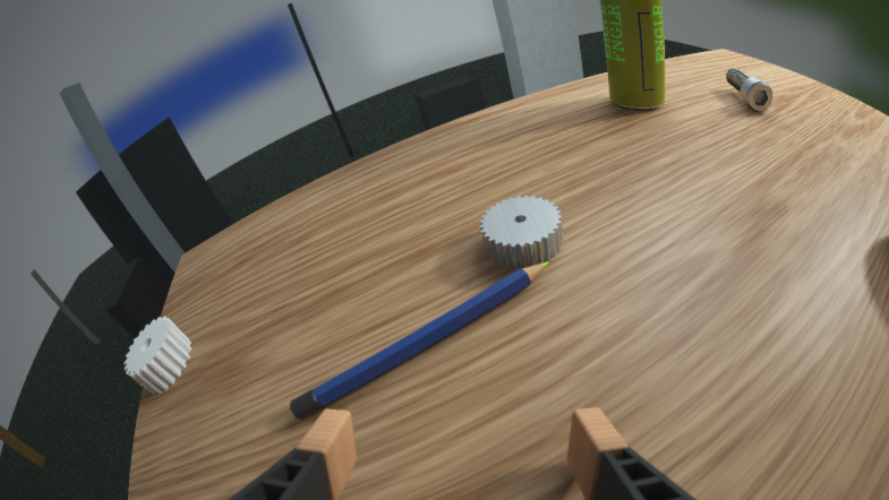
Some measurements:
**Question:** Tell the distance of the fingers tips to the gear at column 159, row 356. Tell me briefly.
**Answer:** About 183 millimetres.

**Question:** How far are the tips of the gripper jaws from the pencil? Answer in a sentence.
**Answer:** The pencil is 51 millimetres away.

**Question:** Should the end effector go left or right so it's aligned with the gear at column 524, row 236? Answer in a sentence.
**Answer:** The answer is right.

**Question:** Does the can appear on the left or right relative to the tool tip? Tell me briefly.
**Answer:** Right for the can.

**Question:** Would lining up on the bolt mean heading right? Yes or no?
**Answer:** Yes

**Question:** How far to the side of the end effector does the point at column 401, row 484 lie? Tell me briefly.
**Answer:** Around 20 millimetres to the left.

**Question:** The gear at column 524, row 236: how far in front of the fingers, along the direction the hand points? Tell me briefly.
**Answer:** The gear at column 524, row 236: 70 millimetres.

